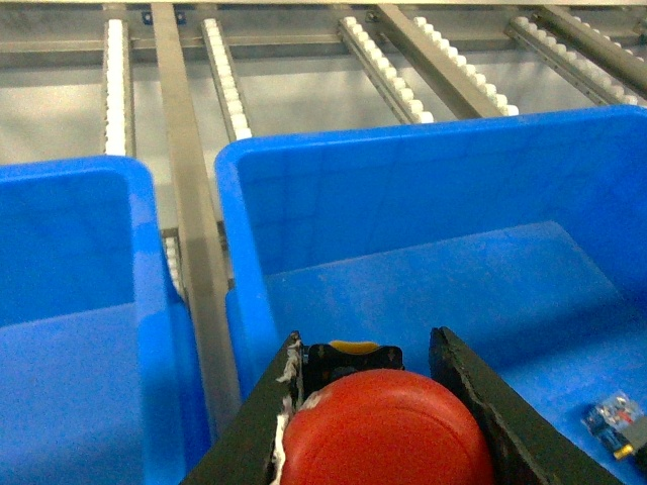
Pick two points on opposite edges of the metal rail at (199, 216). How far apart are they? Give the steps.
True size ~ 3.6 cm
Opposite edges: (178, 220), (213, 214)
Apparent size = sqrt((213 - 178)**2 + (220 - 214)**2) = 36 px
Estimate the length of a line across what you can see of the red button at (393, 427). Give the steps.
True size ~ 3.3 cm
Opposite edges: (287, 427), (478, 427)
Apparent size = 478 - 287 = 191 px
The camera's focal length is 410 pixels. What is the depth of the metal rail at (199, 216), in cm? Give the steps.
Depth = focal length * true size / apparent size = 410 * 3.6 / 36 = 41.0 cm
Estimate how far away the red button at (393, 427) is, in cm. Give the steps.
Depth = focal length * true size / apparent size = 410 * 3.3 / 191 = 7.1 cm
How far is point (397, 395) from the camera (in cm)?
7.1
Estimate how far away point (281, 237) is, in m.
0.369
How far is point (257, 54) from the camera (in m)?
0.826
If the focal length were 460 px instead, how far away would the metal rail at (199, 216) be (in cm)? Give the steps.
Depth = focal length * true size / apparent size = 460 * 3.6 / 36 = 46.0 cm
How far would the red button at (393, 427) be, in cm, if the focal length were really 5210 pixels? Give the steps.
Depth = focal length * true size / apparent size = 5210 * 3.3 / 191 = 90.0 cm
